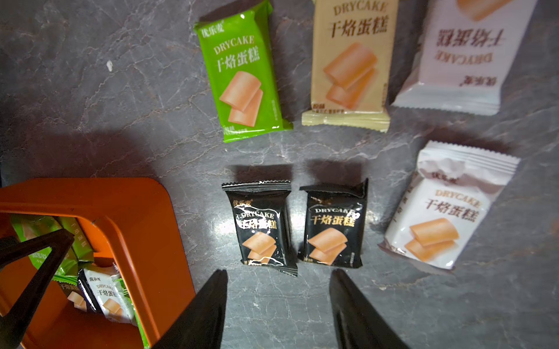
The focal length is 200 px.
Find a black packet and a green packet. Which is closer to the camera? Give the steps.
Black packet: at (257, 199), depth ~ 15.4 cm
Green packet: at (235, 46), depth ~ 12.2 cm
Compare the depths: 12.2 < 15.4
Closer: green packet
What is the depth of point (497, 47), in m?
0.099
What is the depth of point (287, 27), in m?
0.126
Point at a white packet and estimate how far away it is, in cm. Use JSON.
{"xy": [470, 39], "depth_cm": 10.0}
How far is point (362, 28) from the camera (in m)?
0.107
